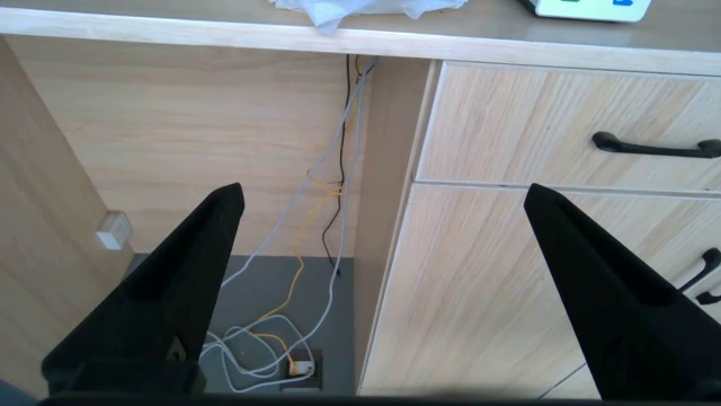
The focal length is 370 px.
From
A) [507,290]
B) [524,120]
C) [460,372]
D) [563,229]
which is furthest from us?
[460,372]

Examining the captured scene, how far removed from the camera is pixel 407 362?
0.667 meters

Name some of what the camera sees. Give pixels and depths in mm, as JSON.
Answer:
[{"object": "wooden cabinet", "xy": [507, 135], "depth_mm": 302}]

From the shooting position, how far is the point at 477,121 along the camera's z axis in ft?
0.958

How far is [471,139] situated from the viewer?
12.01 inches

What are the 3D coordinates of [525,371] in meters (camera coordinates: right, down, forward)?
(0.297, 0.277, 0.681)

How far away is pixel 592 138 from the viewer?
304 millimetres

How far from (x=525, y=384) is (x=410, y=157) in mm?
613

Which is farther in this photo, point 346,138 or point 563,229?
point 346,138

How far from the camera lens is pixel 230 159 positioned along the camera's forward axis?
0.919 metres

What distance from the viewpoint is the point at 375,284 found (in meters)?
0.530

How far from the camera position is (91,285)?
98.2 centimetres

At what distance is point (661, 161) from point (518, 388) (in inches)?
22.72

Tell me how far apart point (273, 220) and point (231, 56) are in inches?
18.56

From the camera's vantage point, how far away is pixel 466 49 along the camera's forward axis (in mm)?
250

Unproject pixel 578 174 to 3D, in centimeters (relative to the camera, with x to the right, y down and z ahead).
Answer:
(19.3, -3.7, 33.2)

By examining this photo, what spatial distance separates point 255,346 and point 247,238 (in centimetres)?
31.2

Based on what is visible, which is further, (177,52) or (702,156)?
(177,52)
